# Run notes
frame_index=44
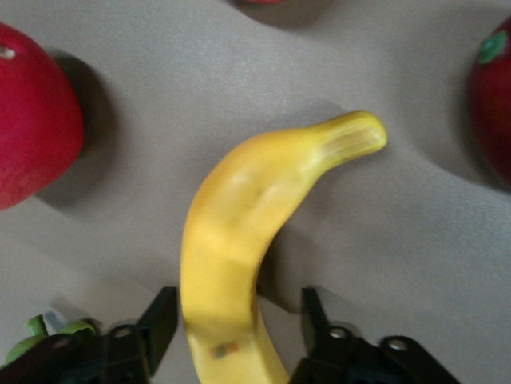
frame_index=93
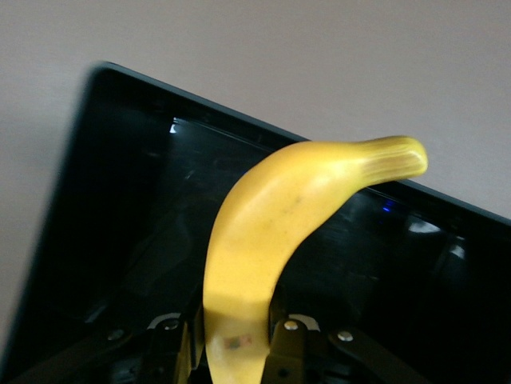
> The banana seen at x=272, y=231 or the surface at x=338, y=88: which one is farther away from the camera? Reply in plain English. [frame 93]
The surface at x=338, y=88 lies farther out.
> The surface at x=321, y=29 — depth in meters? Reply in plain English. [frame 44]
The surface at x=321, y=29 sits about 0.131 meters away.
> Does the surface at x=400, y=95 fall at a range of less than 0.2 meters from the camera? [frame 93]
no
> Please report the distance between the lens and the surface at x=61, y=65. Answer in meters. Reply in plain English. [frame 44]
Roughly 0.155 meters.
